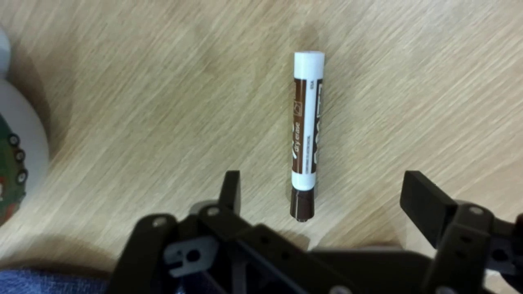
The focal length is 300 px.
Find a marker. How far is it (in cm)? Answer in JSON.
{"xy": [309, 59], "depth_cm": 17.5}
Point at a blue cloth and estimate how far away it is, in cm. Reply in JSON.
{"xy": [21, 281], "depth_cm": 23.9}
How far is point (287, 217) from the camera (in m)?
0.239
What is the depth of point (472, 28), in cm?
18.6
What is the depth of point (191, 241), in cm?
11.1
